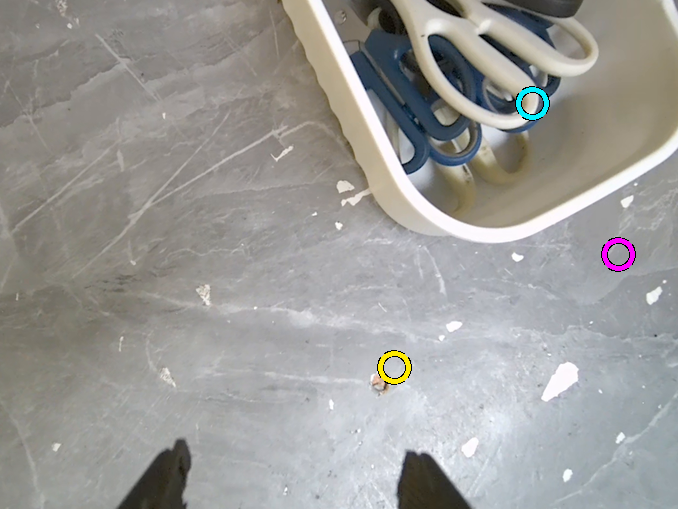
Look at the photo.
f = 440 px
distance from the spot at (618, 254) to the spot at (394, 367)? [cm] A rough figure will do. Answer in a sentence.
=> Taking depth into account, the spot at (618, 254) and the spot at (394, 367) are 15 cm apart.
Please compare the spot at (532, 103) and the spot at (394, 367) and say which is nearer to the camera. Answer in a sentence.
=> Comparing the spot at (532, 103) with the spot at (394, 367), the nearer to the camera is the spot at (532, 103).
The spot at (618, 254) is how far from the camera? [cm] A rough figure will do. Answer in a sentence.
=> The distance from the camera to the spot at (618, 254) comes out to 28 cm.
